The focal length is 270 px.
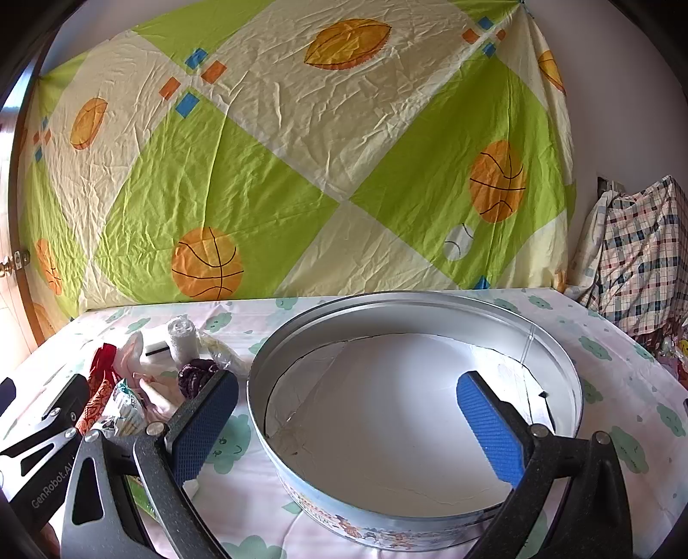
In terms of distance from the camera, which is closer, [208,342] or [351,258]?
[208,342]

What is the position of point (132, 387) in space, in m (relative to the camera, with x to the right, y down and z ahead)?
(-0.232, 0.099, 0.202)

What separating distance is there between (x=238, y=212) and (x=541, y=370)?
462 mm

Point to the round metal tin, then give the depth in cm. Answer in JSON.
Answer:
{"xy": [413, 301], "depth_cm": 32.1}

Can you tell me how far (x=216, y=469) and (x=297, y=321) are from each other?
0.530 feet

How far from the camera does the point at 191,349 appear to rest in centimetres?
24.5

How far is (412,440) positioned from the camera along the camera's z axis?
185 millimetres

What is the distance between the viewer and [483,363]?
0.876 feet

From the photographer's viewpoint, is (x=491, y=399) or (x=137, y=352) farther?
(x=137, y=352)

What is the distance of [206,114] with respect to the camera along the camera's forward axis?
0.311 m

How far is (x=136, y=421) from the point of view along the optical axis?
149 mm

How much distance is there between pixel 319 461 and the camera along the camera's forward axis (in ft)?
0.558

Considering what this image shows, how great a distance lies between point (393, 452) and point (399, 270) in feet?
1.145

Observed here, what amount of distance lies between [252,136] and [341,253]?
25.2cm

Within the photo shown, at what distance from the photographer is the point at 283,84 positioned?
1.014ft

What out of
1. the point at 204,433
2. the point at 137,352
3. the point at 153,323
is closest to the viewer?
the point at 204,433

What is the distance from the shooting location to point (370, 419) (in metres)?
0.211

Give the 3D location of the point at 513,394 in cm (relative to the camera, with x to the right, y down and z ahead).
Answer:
(16.5, 9.8, 21.1)
